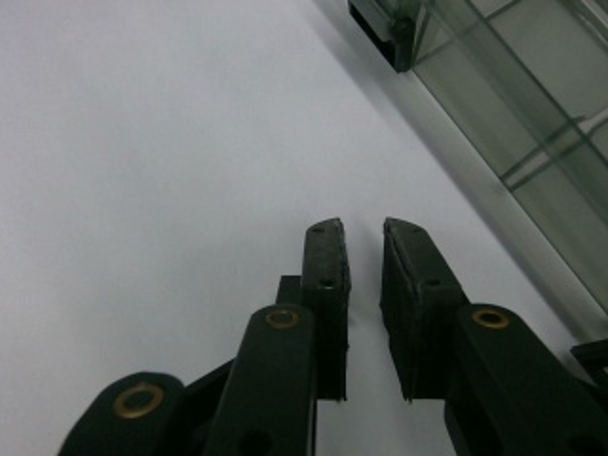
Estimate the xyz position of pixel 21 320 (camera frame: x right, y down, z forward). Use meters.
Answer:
(-0.082, 0.027, 0.124)

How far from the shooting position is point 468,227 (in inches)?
4.70

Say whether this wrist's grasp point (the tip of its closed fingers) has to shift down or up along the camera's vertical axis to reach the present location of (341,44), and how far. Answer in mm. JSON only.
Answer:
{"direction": "up", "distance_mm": 69}

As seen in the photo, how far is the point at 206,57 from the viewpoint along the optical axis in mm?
137

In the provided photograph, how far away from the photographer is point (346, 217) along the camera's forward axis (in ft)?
0.403

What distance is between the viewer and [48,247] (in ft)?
0.420

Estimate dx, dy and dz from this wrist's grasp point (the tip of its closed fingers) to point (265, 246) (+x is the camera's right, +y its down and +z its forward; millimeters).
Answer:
(-27, -3, 11)

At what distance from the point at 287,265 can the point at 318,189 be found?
0.025m

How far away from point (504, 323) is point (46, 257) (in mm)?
126

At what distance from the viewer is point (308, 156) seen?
128 mm

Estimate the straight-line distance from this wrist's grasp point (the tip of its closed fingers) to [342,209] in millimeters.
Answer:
19

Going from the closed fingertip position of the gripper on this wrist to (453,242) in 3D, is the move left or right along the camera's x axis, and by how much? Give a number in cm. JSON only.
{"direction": "right", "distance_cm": 2.8}

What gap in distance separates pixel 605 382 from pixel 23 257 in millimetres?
166

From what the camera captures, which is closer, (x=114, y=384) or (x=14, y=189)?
(x=114, y=384)

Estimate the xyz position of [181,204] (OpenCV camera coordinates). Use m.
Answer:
(-0.037, -0.007, 0.128)

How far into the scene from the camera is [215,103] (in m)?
0.134

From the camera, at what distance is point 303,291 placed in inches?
2.99

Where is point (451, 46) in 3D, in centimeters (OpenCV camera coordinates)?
(3.6, -4.4, 9.8)

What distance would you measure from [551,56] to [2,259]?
18.1cm

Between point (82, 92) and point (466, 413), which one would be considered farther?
point (82, 92)

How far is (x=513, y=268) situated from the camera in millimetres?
116

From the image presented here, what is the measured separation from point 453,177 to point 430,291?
0.204 feet

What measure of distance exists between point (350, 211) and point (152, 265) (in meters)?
0.061

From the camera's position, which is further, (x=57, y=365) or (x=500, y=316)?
(x=57, y=365)

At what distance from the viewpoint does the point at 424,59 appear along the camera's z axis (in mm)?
114
